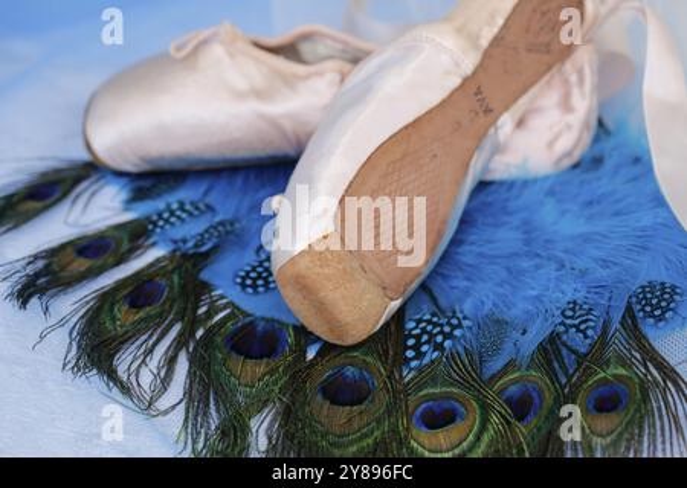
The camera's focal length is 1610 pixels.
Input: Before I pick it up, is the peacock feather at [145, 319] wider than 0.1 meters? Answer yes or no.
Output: No
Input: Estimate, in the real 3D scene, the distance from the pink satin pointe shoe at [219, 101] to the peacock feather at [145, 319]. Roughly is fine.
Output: 0.14 meters
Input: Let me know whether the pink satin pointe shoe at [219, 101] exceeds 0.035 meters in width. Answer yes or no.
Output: Yes
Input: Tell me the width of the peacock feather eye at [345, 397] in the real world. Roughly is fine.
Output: 0.03 meters
